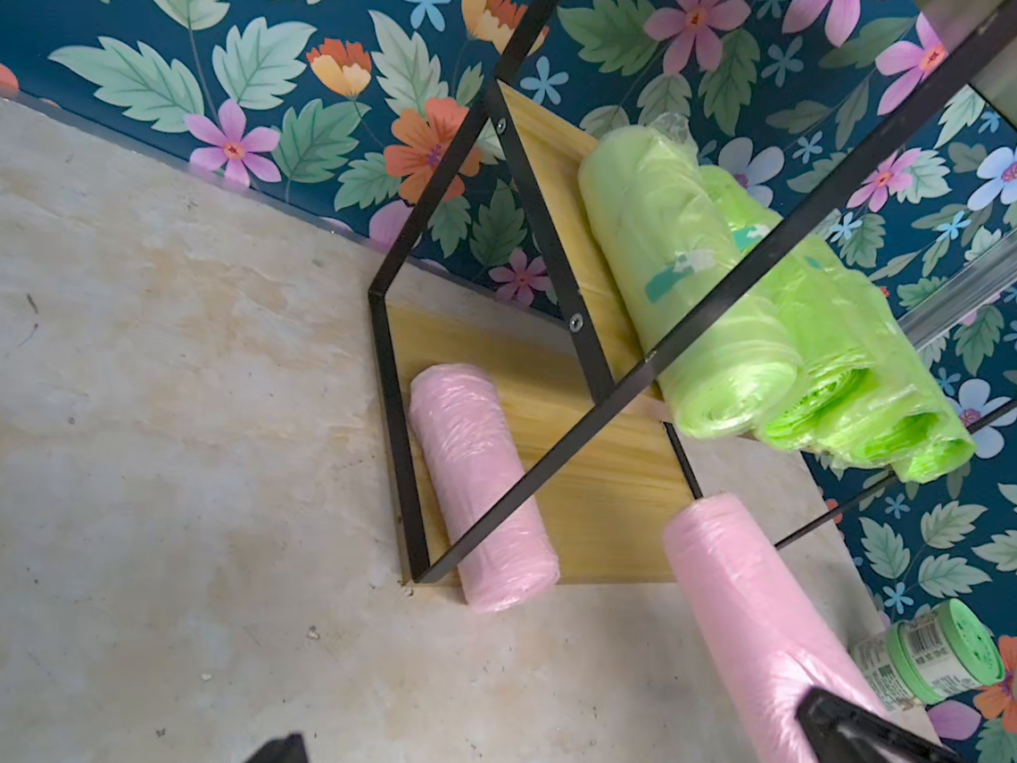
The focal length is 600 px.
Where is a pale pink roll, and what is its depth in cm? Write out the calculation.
Location: (775, 645)
Endpoints: (722, 678), (828, 626)
Apparent size = √((828 − 722)² + (678 − 626)²) = 118 px
Actual size ≈ 5.6 cm
Depth = focal length × actual size / apparent size = 600 × 5.6 / 118 = 28.5 cm
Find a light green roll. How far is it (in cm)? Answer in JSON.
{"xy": [668, 244], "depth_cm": 24.2}
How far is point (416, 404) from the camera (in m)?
0.362
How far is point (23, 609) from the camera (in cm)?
22.6
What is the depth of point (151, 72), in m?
0.380
